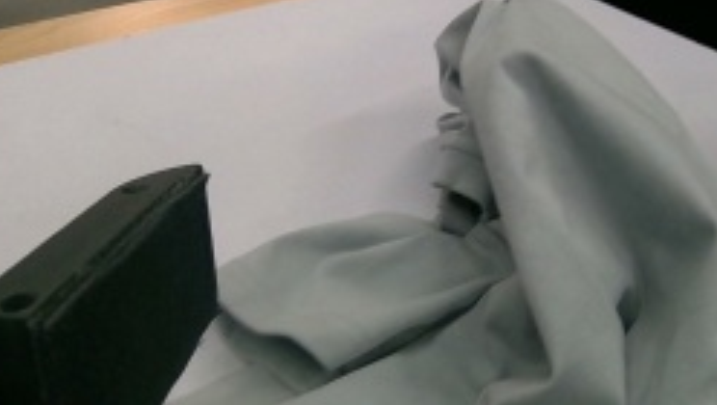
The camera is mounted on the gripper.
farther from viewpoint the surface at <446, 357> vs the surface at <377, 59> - the surface at <377, 59>
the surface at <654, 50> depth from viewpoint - 49.2 centimeters
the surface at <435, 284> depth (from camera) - 26.9 centimeters
